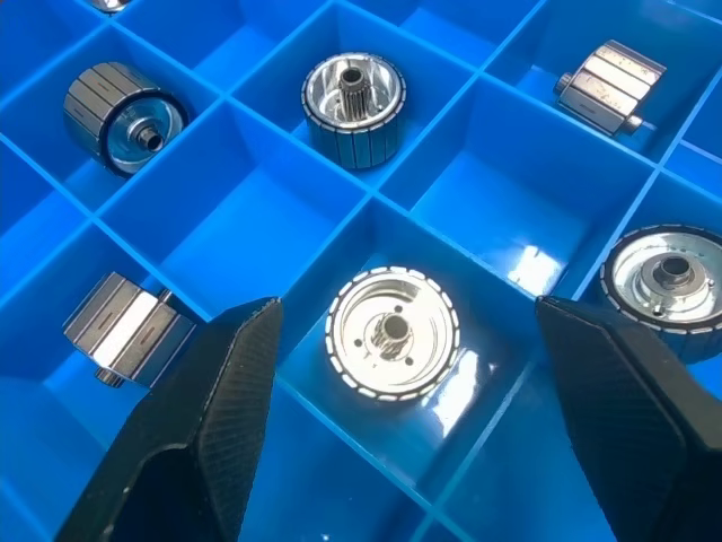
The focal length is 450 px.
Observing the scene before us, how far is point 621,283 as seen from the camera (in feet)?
0.383

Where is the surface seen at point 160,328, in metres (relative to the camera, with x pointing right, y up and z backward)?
(-0.051, -0.014, -0.110)

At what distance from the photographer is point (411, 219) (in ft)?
0.371

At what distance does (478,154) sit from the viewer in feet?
0.493

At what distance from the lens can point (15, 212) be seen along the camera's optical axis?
5.83 inches

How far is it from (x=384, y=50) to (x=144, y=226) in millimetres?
95

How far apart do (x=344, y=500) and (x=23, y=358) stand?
9.7 cm

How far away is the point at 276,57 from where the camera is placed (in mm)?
138

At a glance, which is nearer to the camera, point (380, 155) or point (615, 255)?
point (615, 255)

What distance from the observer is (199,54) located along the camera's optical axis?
0.569 feet

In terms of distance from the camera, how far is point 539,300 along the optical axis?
0.100m

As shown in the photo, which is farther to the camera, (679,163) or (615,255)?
(679,163)

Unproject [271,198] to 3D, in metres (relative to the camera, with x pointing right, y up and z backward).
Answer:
(-0.032, 0.026, -0.151)

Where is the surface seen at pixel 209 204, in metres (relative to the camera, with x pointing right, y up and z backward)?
(-0.052, 0.023, -0.148)

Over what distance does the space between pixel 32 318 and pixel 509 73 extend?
165 millimetres

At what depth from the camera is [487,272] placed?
108 millimetres

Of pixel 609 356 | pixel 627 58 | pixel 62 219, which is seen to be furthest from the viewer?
pixel 62 219

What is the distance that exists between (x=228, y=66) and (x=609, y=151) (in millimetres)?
143

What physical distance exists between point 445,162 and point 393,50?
0.130ft

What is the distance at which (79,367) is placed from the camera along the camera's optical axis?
0.133m

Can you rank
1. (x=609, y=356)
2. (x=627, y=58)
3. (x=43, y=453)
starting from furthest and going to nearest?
(x=627, y=58), (x=43, y=453), (x=609, y=356)

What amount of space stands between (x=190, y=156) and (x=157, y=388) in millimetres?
86
